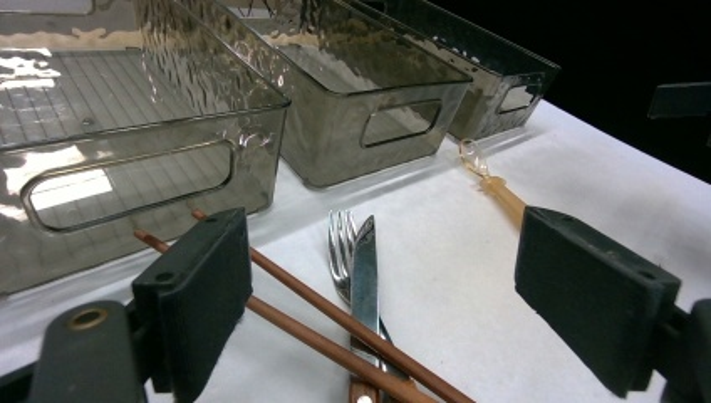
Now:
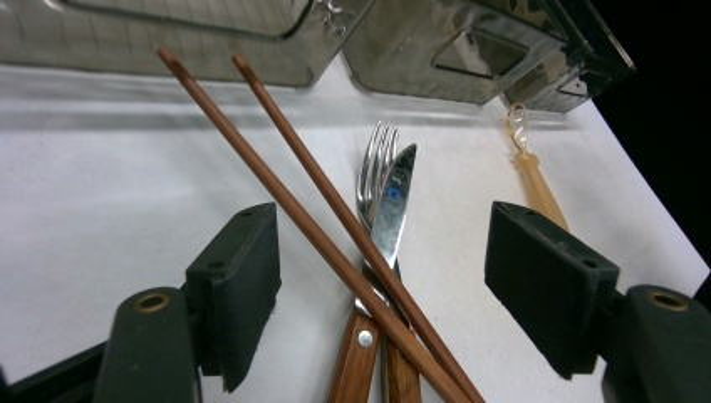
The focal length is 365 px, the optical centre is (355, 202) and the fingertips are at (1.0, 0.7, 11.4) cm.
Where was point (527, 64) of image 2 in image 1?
[449, 109]
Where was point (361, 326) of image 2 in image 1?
[358, 393]
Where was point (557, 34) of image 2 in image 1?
[457, 78]
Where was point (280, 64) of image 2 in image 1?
[234, 201]
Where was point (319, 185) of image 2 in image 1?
[291, 287]
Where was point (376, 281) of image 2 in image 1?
[364, 347]
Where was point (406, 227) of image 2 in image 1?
[386, 288]
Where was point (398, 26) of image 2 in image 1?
[318, 131]
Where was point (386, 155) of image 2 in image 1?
[348, 235]
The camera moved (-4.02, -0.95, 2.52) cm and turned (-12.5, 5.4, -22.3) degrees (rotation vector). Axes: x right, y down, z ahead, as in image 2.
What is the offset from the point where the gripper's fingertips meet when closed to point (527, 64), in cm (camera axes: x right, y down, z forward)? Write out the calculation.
Match in image 1: (449, 109)
Lens distortion: small
With the camera's turn undone = (449, 109) rotated by (12.5, -5.4, 22.3) degrees = (464, 63)
Disparity in x = 464 - 527 = -63 px
Pixels from centre = 464 - 355 = 109 px
Depth = (focal length * move right - pixels from centre * move ahead) / disparity = (365 * (-4.02) - 109 * 2.52) / (-63) = (-1467.3 - 274.68) / (-63) = -1741.98 / (-63) = 27.7 cm
Right of the camera = (x - centre x) * depth / focal length = (527 - 355) * 27.7 / 365 = 13.1 cm
Down from the camera = (y - centre y) * depth / focal length = (64 - 202) * 27.7 / 365 = -10.5 cm
Offset = (right, down, depth) - fingertips = (13.1, -10.5, 27.7) - (1.0, 0.7, 11.4) = (12.1, -11.2, 16.3) cm
Between the fingers? no
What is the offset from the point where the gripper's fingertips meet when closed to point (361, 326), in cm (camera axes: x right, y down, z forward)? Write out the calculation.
Match in image 1: (358, 393)
Lens distortion: small
With the camera's turn undone = (358, 393) rotated by (12.5, -5.4, 22.3) degrees = (272, 286)
Disparity in x = 272 - 361 = -89 px
Pixels from centre = 272 - 355 = -83 px
Depth = (focal length * move right - pixels from centre * move ahead) / disparity = (365 * (-4.02) - (-83) * 2.52) / (-89) = (-1467.3 - (-209.16)) / (-89) = -1258.14 / (-89) = 14.1 cm
Right of the camera = (x - centre x) * depth / focal length = (361 - 355) * 14.1 / 365 = 0.2 cm
Down from the camera = (y - centre y) * depth / focal length = (326 - 202) * 14.1 / 365 = 4.8 cm
Offset = (right, down, depth) - fingertips = (0.2, 4.8, 14.1) - (1.0, 0.7, 11.4) = (-0.8, 4.1, 2.7) cm
Between the fingers? no
